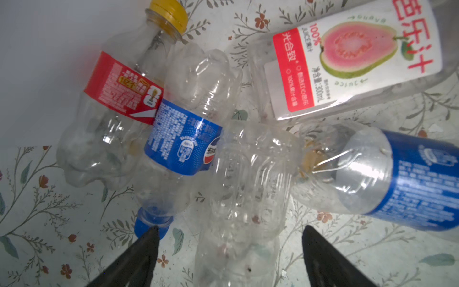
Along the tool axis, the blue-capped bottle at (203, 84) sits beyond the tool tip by 0.05 m.
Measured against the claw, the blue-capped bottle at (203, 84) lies left.
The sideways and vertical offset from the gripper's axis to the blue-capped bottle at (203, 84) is 0.02 m to the left and 0.07 m up.
